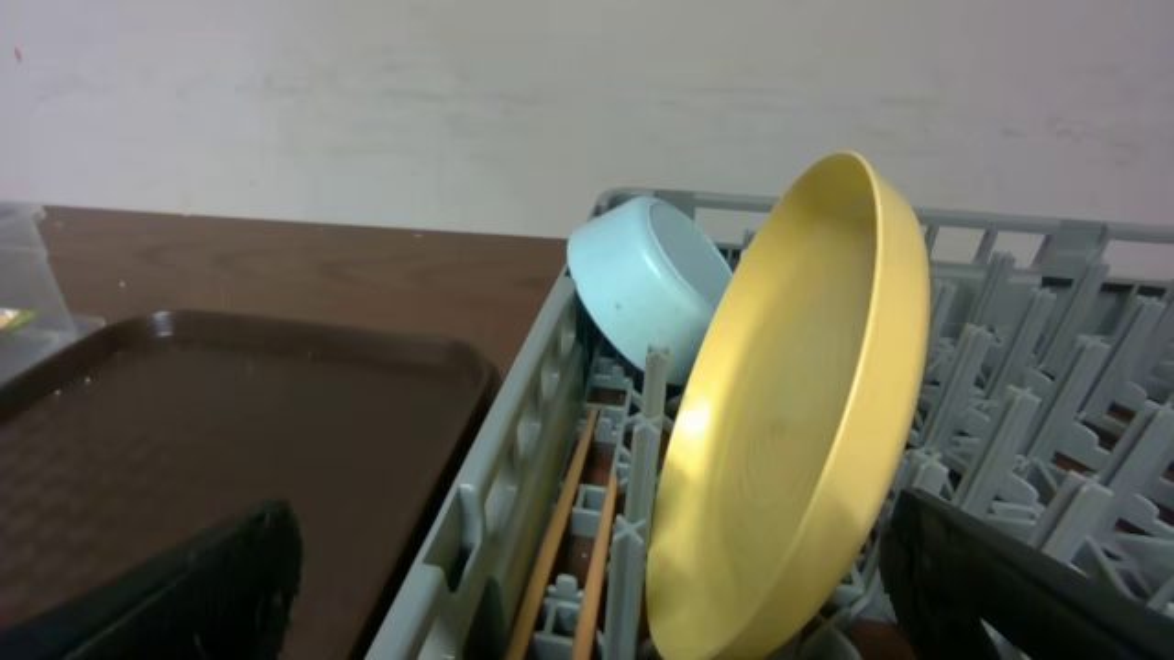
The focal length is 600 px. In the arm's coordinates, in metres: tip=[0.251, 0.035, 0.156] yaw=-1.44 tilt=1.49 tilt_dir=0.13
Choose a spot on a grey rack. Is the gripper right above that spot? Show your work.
Grey rack: at (1024, 340)
Spot straight below the gripper: below the picture
Error right in the picture ~ 0.268 m
Error up in the picture ~ 0.248 m
Picture right, in the arm's axes = (cos(yaw), sin(yaw)) = (cos(-1.44), sin(-1.44)) = (0.130, -0.991)
Picture up, in the arm's axes = (-sin(yaw), cos(yaw)) = (0.991, 0.130)
Move = error right * picture right + error up * picture up = 0.268 * (0.130, -0.991) + 0.248 * (0.991, 0.130) = (0.281, -0.233) m
New position = tip + move = (0.251, 0.035) + (0.281, -0.233) = (0.532, -0.198) m
Length of the move = sqrt(0.281**2 + (-0.233)**2) = 0.365 m
Lined up (within 0.02 m)? 0.365 >= 0.02, so no
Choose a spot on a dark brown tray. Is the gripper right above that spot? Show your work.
Dark brown tray: at (202, 413)
Spot straight below the gripper: below the picture
Error right in the picture ~ -0.243 m
Error up in the picture ~ 0.231 m
Picture right, in the arm's axes = (cos(yaw), sin(yaw)) = (cos(-1.44), sin(-1.44)) = (0.130, -0.991)
Picture up, in the arm's axes = (-sin(yaw), cos(yaw)) = (0.991, 0.130)
Move = error right * picture right + error up * picture up = -0.243 * (0.130, -0.991) + 0.231 * (0.991, 0.130) = (0.197, 0.271) m
New position = tip + move = (0.251, 0.035) + (0.197, 0.271) = (0.448, 0.306) m
Length of the move = sqrt(0.197**2 + 0.271**2) = 0.335 m
Lined up (within 0.02 m)? 0.335 >= 0.02, so no
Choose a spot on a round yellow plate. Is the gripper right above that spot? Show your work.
Round yellow plate: at (800, 393)
Spot straight below the gripper: below the picture
Error right in the picture ~ 0.084 m
Error up in the picture ~ 0.128 m
Picture right, in the arm's axes = (cos(yaw), sin(yaw)) = (cos(-1.44), sin(-1.44)) = (0.130, -0.991)
Picture up, in the arm's axes = (-sin(yaw), cos(yaw)) = (0.991, 0.130)
Move = error right * picture right + error up * picture up = 0.084 * (0.130, -0.991) + 0.128 * (0.991, 0.130) = (0.138, -0.067) m
New position = tip + move = (0.251, 0.035) + (0.138, -0.067) = (0.389, -0.032) m
Length of the move = sqrt(0.138**2 + (-0.067)**2) = 0.153 m
Lined up (within 0.02 m)? 0.153 >= 0.02, so no
